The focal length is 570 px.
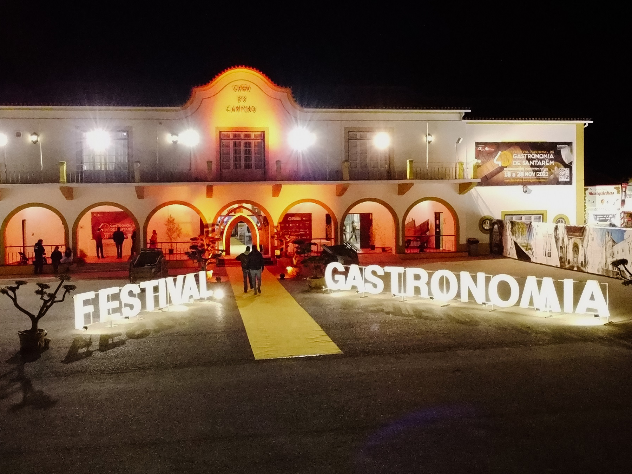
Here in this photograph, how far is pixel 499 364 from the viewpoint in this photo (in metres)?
8.07

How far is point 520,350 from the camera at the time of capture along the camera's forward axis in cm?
879

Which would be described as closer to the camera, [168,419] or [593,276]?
[168,419]

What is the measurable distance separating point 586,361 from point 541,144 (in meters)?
18.3

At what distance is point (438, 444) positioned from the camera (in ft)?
17.9

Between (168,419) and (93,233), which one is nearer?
(168,419)

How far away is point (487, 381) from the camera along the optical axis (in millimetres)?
7293

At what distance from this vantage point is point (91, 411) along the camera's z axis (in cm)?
674

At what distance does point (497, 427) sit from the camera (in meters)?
5.79

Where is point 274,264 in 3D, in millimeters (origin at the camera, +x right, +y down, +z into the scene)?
(-1621, 1079, 22959)

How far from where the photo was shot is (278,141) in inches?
910

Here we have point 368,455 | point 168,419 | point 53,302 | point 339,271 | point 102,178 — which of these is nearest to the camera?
point 368,455

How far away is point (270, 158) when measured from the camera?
23.1 meters

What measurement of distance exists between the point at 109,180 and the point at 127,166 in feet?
2.90

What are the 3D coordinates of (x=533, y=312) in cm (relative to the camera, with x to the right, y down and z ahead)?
(448, 155, 1158)

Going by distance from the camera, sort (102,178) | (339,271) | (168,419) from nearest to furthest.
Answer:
(168,419)
(339,271)
(102,178)

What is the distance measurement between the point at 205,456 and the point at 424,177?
1961cm

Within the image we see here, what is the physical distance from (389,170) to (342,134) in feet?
7.99

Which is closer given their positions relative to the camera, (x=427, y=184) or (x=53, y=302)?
(x=53, y=302)

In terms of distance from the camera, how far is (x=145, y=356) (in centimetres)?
918

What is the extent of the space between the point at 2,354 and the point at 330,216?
16.5m

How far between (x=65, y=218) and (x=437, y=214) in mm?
15833

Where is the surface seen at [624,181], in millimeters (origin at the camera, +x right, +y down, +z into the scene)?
(18927, -3400, 34078)
